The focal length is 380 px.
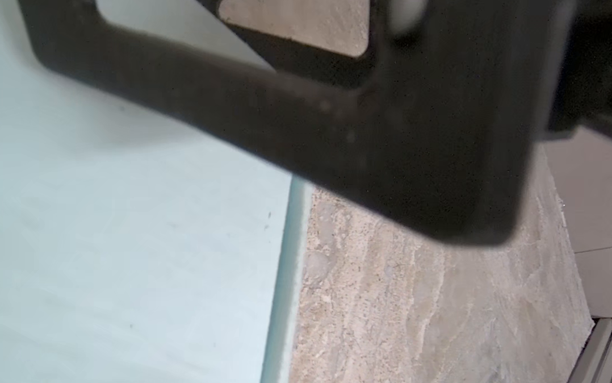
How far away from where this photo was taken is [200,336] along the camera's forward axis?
0.083 meters

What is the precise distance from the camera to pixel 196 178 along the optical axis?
0.308 feet

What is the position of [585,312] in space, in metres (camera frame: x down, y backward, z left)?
(0.132, -0.506, -0.299)

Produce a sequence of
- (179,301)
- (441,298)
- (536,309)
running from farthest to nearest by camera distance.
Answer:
1. (536,309)
2. (441,298)
3. (179,301)

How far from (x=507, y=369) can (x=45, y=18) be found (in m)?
0.358

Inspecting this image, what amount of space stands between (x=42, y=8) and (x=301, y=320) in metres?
0.142

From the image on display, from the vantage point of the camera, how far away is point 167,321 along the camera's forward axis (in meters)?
0.078

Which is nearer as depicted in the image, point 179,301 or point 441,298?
point 179,301

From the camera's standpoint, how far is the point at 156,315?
0.251ft

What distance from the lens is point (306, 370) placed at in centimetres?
16.3

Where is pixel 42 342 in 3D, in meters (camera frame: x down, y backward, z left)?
(0.025, -0.058, 0.048)

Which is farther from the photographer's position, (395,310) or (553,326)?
(553,326)

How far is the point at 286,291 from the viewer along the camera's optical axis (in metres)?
0.108

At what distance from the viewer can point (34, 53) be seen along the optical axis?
0.067 meters

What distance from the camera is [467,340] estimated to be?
282 millimetres

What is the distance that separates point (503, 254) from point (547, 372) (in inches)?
4.32

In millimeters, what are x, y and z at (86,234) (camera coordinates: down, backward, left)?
(8, -70, 45)

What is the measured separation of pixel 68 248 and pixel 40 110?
2.7 centimetres

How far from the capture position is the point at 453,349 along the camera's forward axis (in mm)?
266

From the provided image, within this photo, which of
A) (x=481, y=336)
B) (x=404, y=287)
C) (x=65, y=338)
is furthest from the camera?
(x=481, y=336)

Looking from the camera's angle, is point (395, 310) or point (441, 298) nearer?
point (395, 310)

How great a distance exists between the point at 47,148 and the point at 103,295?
0.099 ft

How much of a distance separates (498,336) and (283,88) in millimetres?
322
